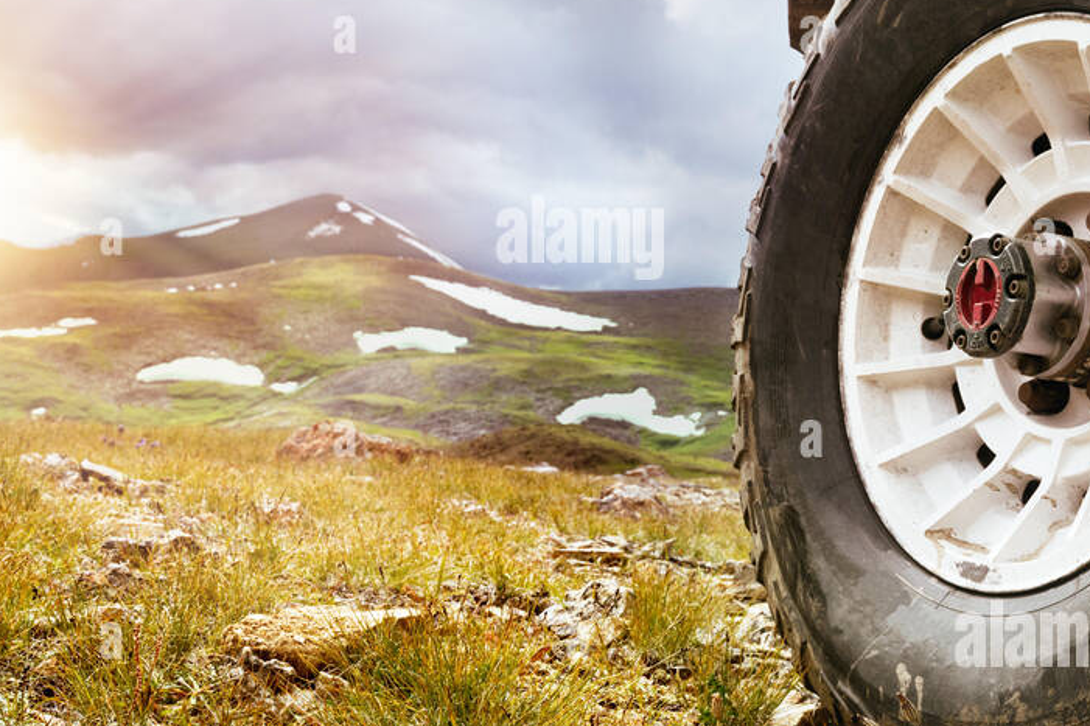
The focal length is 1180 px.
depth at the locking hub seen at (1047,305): 870 mm
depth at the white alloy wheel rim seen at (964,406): 989 mm
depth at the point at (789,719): 973 mm
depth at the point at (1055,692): 746 mm
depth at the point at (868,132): 1003 mm
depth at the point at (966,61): 923 mm
